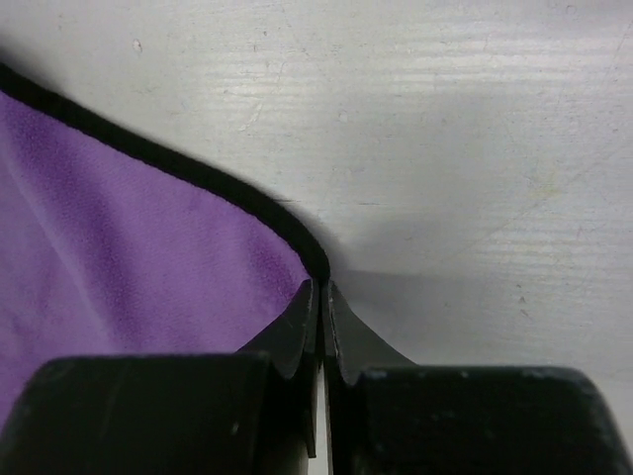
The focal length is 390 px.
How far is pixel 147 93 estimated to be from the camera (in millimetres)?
154

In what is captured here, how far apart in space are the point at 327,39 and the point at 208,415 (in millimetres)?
128

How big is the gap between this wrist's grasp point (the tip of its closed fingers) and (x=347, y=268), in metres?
0.01

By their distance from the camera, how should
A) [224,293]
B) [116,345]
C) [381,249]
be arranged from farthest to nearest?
1. [116,345]
2. [224,293]
3. [381,249]

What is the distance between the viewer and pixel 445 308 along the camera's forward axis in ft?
0.47

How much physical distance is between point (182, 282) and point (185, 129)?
6.7cm

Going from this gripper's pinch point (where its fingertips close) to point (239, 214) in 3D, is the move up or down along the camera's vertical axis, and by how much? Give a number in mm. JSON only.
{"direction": "up", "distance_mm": 30}

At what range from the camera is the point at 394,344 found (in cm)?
15.5

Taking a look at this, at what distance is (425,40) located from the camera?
12.0 cm

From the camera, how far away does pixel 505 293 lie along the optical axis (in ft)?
0.45

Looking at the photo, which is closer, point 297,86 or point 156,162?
point 297,86

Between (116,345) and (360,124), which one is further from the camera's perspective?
(116,345)

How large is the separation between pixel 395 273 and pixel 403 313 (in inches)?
0.65

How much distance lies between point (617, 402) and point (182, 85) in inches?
7.76

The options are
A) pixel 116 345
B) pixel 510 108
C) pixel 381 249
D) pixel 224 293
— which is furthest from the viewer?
pixel 116 345

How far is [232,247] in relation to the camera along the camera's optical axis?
0.16m

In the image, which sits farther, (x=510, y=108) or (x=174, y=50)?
(x=174, y=50)

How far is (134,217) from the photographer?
0.567 ft

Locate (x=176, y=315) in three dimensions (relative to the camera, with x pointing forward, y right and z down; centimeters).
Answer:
(18.2, -6.9, 3.3)

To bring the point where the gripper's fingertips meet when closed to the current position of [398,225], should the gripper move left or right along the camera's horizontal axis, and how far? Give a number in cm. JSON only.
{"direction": "right", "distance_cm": 2.8}

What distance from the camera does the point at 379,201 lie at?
0.458 feet

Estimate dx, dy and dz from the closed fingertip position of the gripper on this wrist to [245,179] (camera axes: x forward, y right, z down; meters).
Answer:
(0.003, -0.029, -0.043)

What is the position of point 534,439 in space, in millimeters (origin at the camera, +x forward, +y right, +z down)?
(30, 16, 15)

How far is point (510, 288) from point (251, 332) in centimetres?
10.7

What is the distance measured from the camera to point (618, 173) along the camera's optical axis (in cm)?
11.6

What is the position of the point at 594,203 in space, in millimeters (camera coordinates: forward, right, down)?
(120, 84, -13)

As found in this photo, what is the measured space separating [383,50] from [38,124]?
0.15 m
